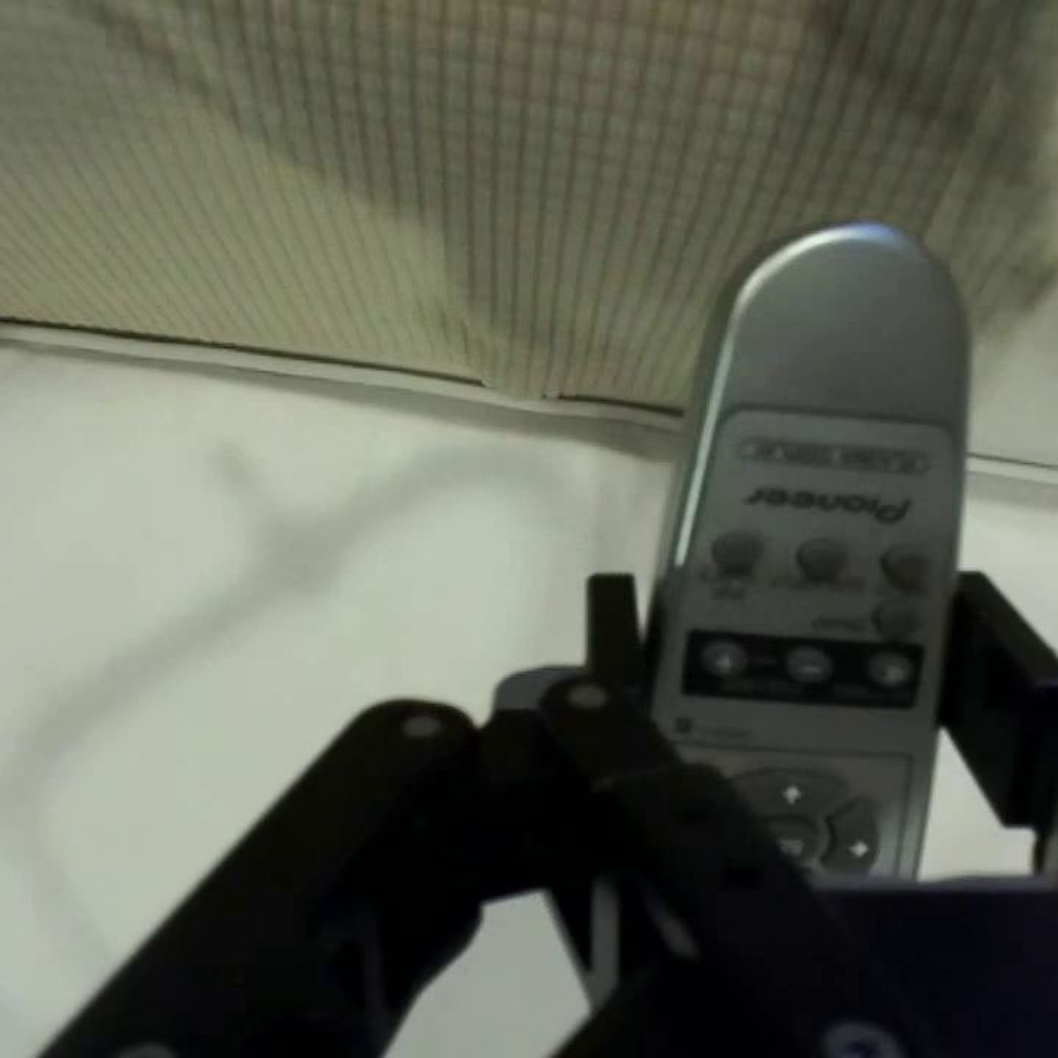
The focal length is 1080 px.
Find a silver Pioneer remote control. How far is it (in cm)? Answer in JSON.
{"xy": [814, 512], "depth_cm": 14.9}
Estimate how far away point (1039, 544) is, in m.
0.420
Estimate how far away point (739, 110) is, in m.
0.254
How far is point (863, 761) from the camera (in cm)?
15.1
